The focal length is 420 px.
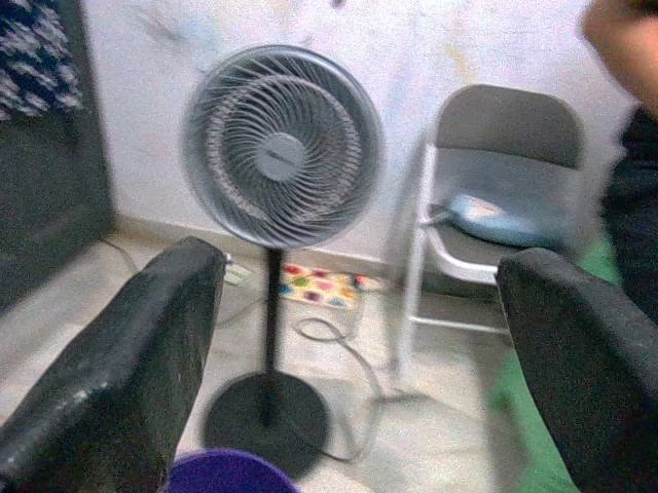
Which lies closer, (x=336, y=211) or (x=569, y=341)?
(x=569, y=341)

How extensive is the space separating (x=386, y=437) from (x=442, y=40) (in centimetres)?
98.6

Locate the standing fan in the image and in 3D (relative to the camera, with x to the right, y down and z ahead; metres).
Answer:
(280,148), at (-0.067, -0.126, 0.547)

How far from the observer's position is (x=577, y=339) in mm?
71

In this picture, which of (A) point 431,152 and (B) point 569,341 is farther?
(A) point 431,152

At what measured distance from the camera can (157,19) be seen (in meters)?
1.16

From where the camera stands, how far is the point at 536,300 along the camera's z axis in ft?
0.28

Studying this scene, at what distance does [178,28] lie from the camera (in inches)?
45.96

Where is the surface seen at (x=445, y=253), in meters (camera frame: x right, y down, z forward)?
(0.250, 0.020, 0.913)

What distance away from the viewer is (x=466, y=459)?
909 millimetres

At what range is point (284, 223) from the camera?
22.64 inches

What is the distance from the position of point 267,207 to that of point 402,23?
0.78 m

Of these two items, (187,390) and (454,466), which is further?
(454,466)

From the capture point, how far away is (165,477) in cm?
7.2

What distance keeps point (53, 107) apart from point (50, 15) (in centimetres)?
22.0

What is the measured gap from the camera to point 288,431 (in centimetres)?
89.8

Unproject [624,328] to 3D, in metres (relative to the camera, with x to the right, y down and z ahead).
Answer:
(0.045, 0.013, 0.065)

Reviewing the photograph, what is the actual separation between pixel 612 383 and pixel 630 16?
2.479 ft
